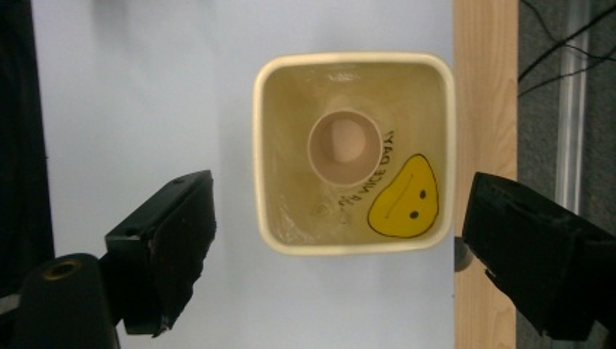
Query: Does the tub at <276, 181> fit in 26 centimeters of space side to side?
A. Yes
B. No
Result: A
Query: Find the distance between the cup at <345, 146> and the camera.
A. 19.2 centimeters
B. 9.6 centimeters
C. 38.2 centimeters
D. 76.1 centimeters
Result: C
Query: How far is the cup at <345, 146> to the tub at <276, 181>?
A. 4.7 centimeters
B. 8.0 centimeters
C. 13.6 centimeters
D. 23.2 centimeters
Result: C
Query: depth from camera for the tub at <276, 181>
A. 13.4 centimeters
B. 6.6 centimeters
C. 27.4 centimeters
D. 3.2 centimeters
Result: C
